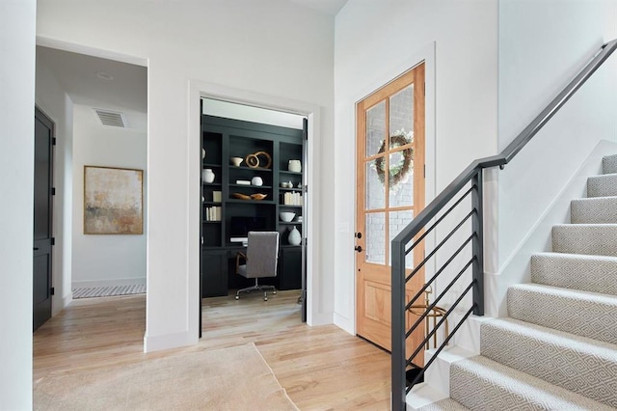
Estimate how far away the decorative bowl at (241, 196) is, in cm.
533.2
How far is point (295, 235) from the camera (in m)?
5.54
